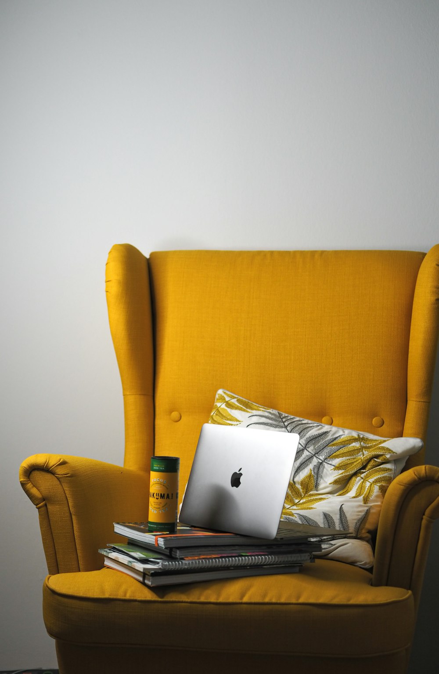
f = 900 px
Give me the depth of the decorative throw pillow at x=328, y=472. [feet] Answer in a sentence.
It's 6.3 feet away.
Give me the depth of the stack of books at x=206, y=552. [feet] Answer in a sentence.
It's 5.1 feet away.
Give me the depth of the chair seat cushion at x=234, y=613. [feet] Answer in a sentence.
It's 4.9 feet away.
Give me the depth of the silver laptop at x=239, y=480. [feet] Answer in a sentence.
It's 5.3 feet away.
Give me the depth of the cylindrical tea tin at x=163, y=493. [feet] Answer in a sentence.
It's 5.2 feet away.
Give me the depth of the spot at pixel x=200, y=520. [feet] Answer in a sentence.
It's 5.4 feet away.
